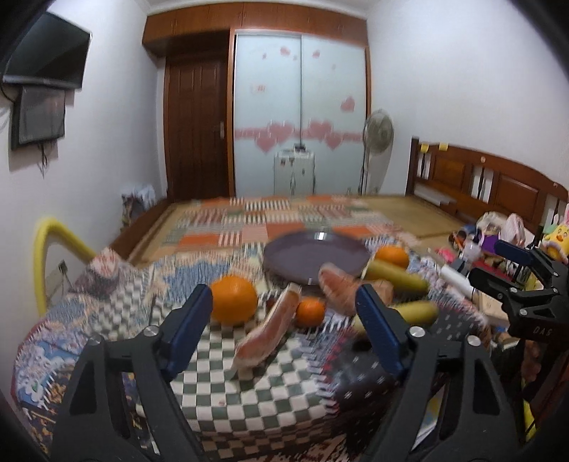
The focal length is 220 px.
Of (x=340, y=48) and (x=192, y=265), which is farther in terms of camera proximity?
(x=340, y=48)

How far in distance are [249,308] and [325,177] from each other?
224.4 cm

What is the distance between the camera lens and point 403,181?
1.781 metres

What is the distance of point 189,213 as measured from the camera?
120.4 centimetres

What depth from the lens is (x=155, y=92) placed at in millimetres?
2013

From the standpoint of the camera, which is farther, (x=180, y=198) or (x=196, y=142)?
(x=180, y=198)

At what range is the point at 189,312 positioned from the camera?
3.22 inches

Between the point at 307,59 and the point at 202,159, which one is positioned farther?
the point at 202,159

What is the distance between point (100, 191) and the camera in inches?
46.65

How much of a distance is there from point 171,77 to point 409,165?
293.6 centimetres

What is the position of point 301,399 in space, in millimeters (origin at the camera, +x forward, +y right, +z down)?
(159, 16, 160)

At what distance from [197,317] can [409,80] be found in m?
2.204

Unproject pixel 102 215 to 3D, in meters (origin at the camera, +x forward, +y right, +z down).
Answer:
(1.217, -1.378, -0.099)

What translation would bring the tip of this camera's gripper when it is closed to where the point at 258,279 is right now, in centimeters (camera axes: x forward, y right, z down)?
(22.1, -4.4, 4.8)

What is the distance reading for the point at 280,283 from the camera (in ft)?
1.119

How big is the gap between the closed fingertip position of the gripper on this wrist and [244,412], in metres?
0.138

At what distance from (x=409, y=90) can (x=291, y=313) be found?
2.093 m

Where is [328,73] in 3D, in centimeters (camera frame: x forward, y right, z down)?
(188.5, 46.8, -167.0)

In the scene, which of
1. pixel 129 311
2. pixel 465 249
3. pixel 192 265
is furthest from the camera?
pixel 465 249

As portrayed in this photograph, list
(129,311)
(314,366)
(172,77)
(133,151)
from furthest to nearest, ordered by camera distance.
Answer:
(172,77) → (133,151) → (129,311) → (314,366)

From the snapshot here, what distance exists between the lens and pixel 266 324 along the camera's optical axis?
7.81 inches

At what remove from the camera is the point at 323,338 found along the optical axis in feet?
0.764

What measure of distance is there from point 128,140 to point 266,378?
227.2 cm

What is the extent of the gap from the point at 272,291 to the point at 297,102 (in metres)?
2.177

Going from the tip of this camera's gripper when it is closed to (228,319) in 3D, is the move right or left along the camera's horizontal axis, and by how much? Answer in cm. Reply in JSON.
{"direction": "left", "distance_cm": 6.6}

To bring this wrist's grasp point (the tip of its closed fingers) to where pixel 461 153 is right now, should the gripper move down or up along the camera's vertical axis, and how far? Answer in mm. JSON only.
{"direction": "up", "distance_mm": 547}

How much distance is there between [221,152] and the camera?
255.4 centimetres
